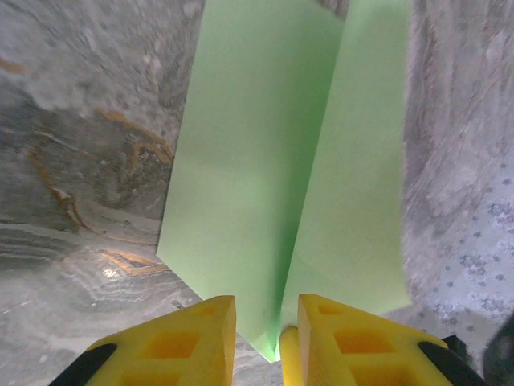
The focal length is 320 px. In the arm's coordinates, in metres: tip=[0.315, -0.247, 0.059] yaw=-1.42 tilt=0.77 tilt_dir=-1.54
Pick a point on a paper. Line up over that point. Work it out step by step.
Paper: pixel (267, 59)
Going straight down, the gripper lands at: (186, 244)
Gap right in the picture: about 0.041 m
Gap up in the picture: about 0.062 m
Picture right, in the arm's axes = (cos(yaw), sin(yaw)) = (cos(-1.42), sin(-1.42)) = (0.150, -0.989)
Picture up, in the arm's axes = (-sin(yaw), cos(yaw)) = (0.989, 0.150)
Move = gap right * picture right + gap up * picture up = 0.041 * (0.150, -0.989) + 0.062 * (0.989, 0.150) = (0.067, -0.031) m
New position = tip + move = (0.315, -0.247) + (0.067, -0.031) = (0.382, -0.278) m
Distance to move = sqrt(0.067^2 + (-0.031)^2) = 0.074 m
Already lined up (within 0.02 m)? 0.074 >= 0.02, so no
